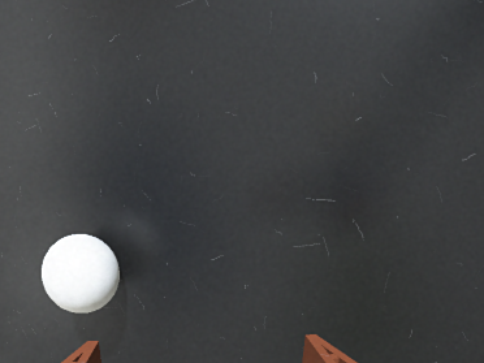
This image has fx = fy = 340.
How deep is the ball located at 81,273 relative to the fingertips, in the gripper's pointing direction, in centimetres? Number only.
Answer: 11.3
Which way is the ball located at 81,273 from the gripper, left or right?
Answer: left
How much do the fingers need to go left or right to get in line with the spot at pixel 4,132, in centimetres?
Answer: 20.8 to the left
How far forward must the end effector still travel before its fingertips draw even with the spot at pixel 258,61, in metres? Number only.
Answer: 0.097
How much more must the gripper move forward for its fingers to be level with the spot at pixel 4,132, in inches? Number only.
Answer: 8.4
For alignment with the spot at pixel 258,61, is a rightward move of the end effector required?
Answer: yes
